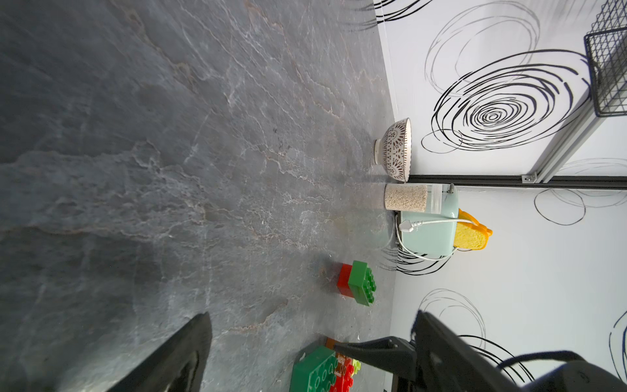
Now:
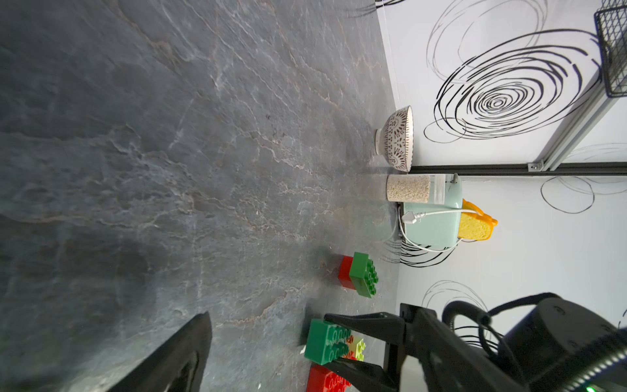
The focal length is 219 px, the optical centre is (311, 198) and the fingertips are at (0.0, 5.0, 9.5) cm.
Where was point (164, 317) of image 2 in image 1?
[174, 323]
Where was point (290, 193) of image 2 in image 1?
[294, 203]
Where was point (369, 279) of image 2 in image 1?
[368, 287]
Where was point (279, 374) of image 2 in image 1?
[279, 381]
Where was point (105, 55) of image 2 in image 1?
[132, 77]
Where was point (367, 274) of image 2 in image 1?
[366, 282]
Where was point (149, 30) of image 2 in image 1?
[171, 53]
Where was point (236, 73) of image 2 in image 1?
[247, 90]
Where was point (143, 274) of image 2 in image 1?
[157, 282]
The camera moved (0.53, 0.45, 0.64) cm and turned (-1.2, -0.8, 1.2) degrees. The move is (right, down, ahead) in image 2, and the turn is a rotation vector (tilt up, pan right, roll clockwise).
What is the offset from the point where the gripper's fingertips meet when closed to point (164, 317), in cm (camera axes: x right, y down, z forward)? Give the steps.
Match in image 1: (174, 323)
Lens distortion: small
With the camera's turn undone = (174, 323) rotated by (1.2, 0.8, -1.2) degrees = (182, 319)
Parallax in x = 182 - 164 = 18 px
Pixels from centre = 182 - 311 = -129 px
Depth = (focal length * move right - pixels from centre * move ahead) / parallax = (219 * 0.53 - (-129) * 0.64) / 18 = (116.07 - (-82.56)) / 18 = 198.63 / 18 = 11.0 cm
Right of the camera: about -7.4 cm
Down from the camera: about 5.5 cm
Offset = (right, down, depth) - fingertips = (-7.4, 5.5, 11.0) - (0.0, 5.0, 9.5) = (-7.4, 0.5, 1.5) cm
If I closed now, would that point be between the fingertips? no
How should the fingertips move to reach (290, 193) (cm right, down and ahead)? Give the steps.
Match in image 1: (294, 203)
Lens distortion: small
With the camera's turn undone = (294, 203) rotated by (1.2, 0.8, -1.2) degrees = (297, 199)
Parallax in x = 297 - 290 = 7 px, too small to triangulate
Estimated depth: about 19.4 cm
Right of the camera = (x - centre x) * depth / focal length = (290 - 311) * 19.4 / 219 = -1.9 cm
Down from the camera = (y - centre y) * depth / focal length = (193 - 198) * 19.4 / 219 = -0.4 cm
Offset = (right, down, depth) - fingertips = (-1.9, -0.4, 19.4) - (0.0, 5.0, 9.5) = (-1.9, -5.4, 9.9) cm
If I closed now, would that point be between the fingertips? no
